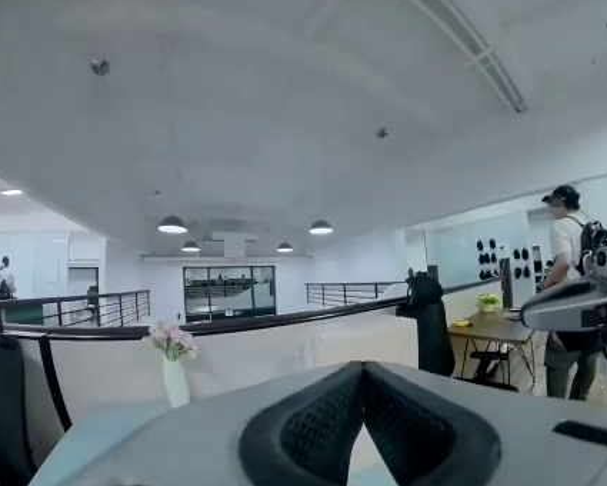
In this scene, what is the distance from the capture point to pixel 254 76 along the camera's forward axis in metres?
2.338

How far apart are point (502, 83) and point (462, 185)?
1633mm

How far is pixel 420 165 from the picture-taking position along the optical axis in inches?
136.51

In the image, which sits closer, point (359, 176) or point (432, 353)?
point (432, 353)

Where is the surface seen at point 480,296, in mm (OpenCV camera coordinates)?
(1640, 507, 1536)

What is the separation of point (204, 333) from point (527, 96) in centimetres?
389.7

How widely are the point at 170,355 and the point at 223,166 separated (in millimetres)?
4203

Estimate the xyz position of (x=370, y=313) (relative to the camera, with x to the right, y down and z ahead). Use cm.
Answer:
(34.5, 37.9, 106.0)

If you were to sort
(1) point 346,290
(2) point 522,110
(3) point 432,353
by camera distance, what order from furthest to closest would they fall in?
(1) point 346,290
(2) point 522,110
(3) point 432,353

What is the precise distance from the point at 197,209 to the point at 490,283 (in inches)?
258.23

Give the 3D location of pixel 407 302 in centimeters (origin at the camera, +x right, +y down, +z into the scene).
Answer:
(54.0, 31.7, 101.2)

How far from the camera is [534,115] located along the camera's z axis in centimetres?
159.7

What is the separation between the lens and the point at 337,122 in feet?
10.221

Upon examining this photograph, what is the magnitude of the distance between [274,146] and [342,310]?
3.477m

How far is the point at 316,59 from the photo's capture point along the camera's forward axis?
2062 millimetres

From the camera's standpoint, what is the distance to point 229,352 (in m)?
0.785

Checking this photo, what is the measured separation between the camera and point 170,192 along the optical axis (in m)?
4.836

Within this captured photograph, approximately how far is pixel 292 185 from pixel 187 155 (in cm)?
230.6

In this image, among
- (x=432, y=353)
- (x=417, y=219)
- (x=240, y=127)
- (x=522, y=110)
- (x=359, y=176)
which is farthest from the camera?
(x=359, y=176)

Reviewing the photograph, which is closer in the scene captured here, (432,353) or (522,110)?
(432,353)

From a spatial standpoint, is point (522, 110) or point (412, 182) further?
point (412, 182)

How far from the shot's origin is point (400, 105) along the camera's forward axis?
2.589 metres

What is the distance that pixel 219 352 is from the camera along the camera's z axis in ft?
2.534
